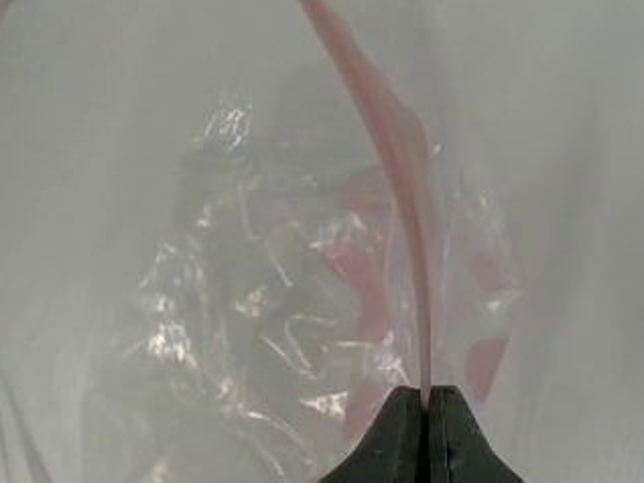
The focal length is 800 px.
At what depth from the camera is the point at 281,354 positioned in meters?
0.378

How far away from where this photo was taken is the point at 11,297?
418 mm

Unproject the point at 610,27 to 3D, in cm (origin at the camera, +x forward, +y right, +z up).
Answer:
(35.8, 13.3, 9.9)

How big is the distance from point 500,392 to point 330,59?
184 millimetres

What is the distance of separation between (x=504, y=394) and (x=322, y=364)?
8.7 centimetres

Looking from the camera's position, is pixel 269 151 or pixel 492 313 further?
pixel 269 151

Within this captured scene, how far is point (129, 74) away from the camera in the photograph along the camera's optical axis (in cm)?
42.8

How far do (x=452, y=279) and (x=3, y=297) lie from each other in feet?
0.732

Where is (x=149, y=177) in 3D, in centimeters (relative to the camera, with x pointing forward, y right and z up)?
(41.6, -8.4, 3.1)

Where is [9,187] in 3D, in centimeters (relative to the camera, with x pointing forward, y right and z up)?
(42.7, -15.4, 2.6)

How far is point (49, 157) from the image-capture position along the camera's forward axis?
0.427 meters

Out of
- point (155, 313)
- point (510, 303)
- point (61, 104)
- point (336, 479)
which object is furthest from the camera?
point (61, 104)

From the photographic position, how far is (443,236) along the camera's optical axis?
0.365 m

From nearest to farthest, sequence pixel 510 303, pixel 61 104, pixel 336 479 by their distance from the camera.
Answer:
1. pixel 336 479
2. pixel 510 303
3. pixel 61 104

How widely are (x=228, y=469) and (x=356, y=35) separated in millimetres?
217

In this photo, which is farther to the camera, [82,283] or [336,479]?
[82,283]

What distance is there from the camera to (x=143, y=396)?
0.390m

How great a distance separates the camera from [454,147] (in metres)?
0.370

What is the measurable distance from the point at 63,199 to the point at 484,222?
0.691 feet

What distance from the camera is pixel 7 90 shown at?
0.436m

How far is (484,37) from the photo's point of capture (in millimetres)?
371

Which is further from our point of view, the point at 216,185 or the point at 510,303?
the point at 216,185
